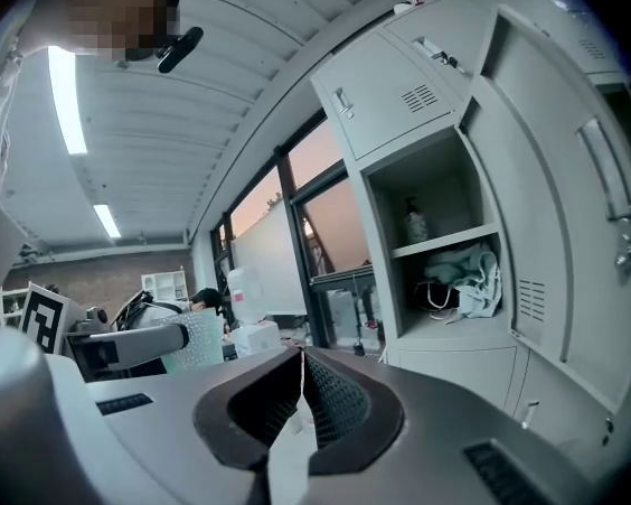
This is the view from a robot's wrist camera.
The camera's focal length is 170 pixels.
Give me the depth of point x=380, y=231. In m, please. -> 0.40 meters.
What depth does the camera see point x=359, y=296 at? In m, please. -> 1.36 meters.
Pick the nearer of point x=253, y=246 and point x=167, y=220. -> Point x=253, y=246.
